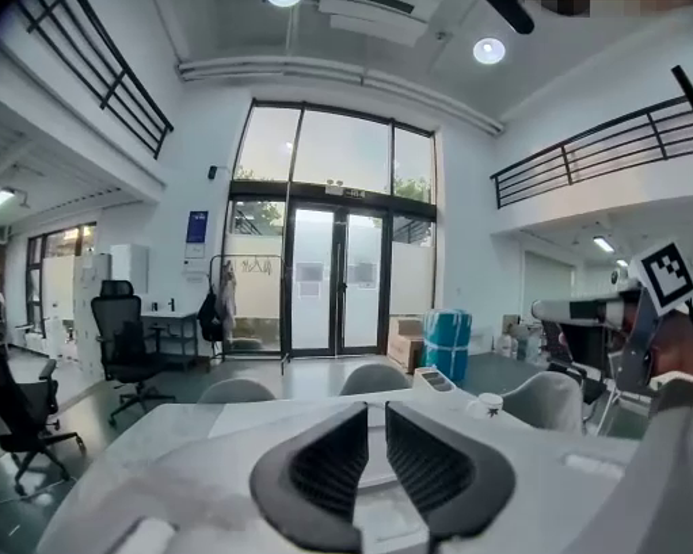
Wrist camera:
- Please give distance of the blue wall sign at (195, 228) from pixel (364, 320). Answer in feet. Leave out the unit.
= 9.1
- Need to know the nearer one: the blue wall sign at (195, 228) or pixel (475, 145).
= blue wall sign at (195, 228)
- Distance of pixel (545, 206) from the lens? Answer in feet. Leave out the unit.
= 7.0
- Range to pixel (389, 264)? Answer in feet. Leave out the unit.
= 10.6
- Camera distance of pixel (232, 295)? Answer in feet. Leave out the unit.
= 8.3
